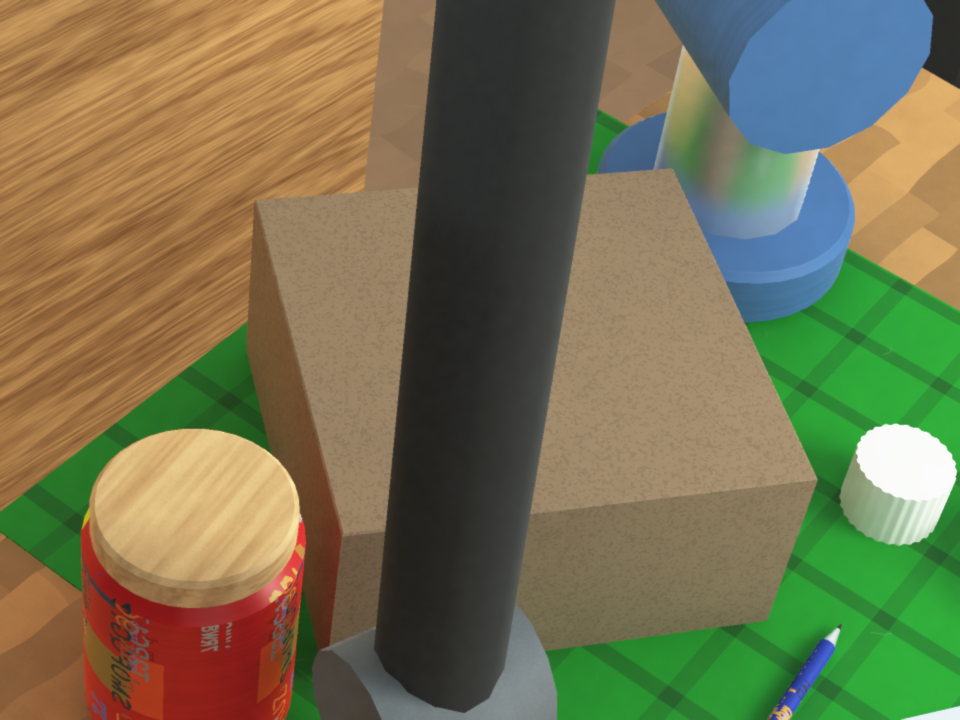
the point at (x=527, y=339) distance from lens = 59.6 cm
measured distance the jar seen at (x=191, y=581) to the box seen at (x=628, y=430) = 20.4 cm
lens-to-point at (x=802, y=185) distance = 102.8 cm
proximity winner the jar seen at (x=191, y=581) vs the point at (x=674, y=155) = the jar seen at (x=191, y=581)
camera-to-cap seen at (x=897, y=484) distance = 93.4 cm
